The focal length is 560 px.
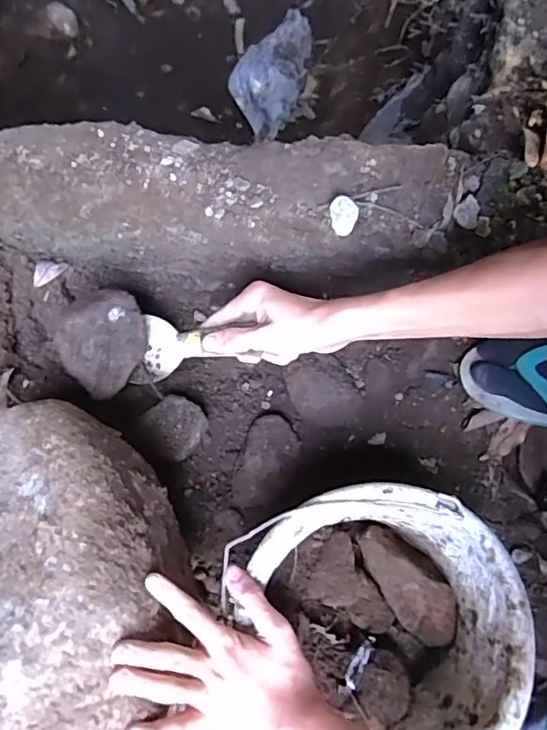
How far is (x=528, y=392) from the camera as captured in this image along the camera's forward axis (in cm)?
60.4

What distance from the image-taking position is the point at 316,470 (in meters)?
0.652

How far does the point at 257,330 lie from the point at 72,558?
248 millimetres

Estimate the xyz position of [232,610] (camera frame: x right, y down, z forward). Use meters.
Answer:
(-0.034, 0.205, 0.471)

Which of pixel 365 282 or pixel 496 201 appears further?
pixel 365 282

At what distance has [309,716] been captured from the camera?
1.338 feet

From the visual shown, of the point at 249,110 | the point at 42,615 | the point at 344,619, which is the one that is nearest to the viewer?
the point at 42,615

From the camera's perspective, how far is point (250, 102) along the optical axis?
5.064ft

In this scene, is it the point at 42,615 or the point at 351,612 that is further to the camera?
the point at 351,612

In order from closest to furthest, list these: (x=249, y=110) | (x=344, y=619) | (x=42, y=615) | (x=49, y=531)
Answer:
1. (x=42, y=615)
2. (x=49, y=531)
3. (x=344, y=619)
4. (x=249, y=110)

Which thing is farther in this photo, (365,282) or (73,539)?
(365,282)

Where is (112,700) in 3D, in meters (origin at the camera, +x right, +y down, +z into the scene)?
(-0.111, 0.230, 0.387)

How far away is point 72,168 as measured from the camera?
562mm

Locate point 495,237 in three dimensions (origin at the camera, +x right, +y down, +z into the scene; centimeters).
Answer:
(22.3, -12.9, 56.8)

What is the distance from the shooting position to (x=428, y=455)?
65.8cm

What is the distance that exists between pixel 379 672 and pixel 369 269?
1.305 feet

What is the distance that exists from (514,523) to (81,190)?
576 mm

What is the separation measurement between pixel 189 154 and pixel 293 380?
255mm

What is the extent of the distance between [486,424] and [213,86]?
136.3cm

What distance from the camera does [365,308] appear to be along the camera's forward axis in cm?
49.2

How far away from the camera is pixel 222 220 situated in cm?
55.1

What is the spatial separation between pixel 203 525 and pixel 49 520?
0.221m

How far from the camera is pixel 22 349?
2.043 ft
